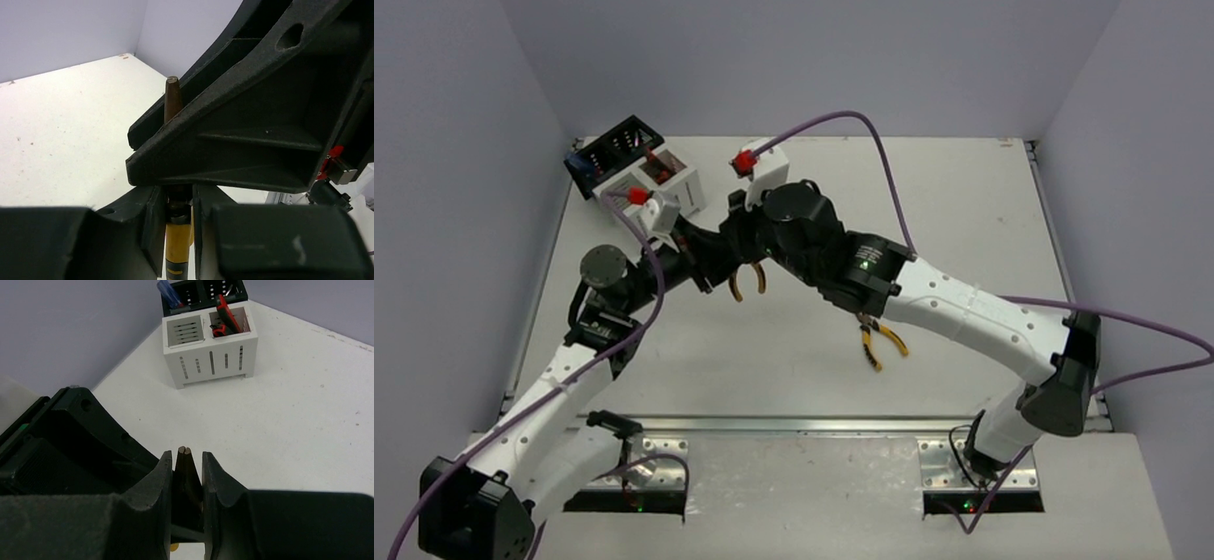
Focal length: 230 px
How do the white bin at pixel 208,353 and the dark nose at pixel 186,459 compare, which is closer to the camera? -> the dark nose
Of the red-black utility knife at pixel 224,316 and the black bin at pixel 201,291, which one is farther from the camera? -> the black bin
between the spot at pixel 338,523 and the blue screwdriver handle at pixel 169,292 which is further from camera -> the blue screwdriver handle at pixel 169,292
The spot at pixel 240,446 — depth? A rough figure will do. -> around 486 mm
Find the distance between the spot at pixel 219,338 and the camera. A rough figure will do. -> around 445 mm
